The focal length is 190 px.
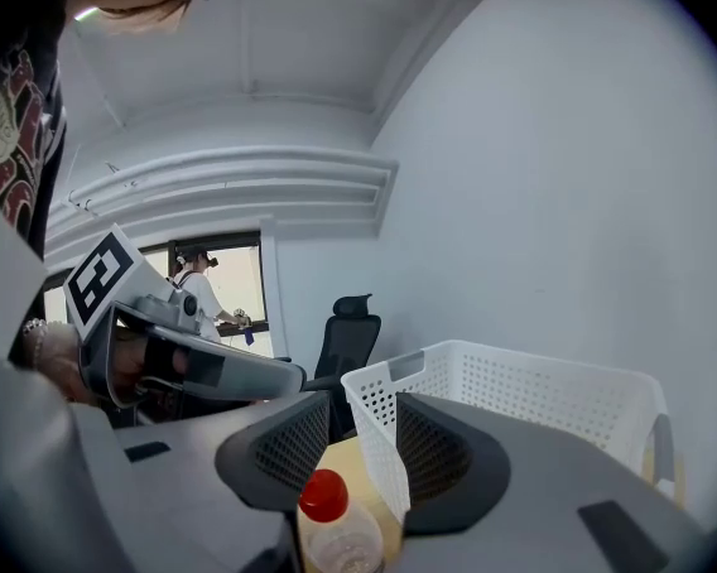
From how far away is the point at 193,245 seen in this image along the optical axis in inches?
53.31

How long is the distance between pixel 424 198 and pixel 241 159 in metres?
1.220

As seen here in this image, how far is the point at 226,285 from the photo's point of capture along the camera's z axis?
1.610 m

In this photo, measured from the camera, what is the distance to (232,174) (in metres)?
1.156

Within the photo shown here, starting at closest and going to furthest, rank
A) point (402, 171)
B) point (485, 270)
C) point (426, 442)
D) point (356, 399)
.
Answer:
1. point (426, 442)
2. point (356, 399)
3. point (485, 270)
4. point (402, 171)

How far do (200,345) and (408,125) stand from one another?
65.75 inches

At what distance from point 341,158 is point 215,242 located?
1330 millimetres

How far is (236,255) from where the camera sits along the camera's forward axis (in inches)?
65.33

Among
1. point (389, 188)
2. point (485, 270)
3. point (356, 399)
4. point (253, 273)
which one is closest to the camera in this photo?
point (356, 399)

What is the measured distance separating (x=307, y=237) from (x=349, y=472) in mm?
1602

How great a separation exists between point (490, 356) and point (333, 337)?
3.872 feet

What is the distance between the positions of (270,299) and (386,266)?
101.9cm

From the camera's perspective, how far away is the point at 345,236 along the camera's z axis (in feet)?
5.644

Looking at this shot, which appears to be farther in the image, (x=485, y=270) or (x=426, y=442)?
(x=485, y=270)

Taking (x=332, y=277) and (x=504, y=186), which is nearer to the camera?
(x=504, y=186)

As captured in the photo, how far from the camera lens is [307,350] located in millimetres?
1528

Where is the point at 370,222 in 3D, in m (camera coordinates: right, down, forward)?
(0.113, -0.617, 1.805)

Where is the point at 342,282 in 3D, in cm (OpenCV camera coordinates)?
(-13.9, -3.8, 167.4)

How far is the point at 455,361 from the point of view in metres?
0.357

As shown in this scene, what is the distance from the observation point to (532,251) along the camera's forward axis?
1.892 feet

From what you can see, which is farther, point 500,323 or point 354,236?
point 354,236

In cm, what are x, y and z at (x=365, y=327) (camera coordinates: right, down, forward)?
(4.3, 25.6, 117.0)

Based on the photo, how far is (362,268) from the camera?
1.740 m
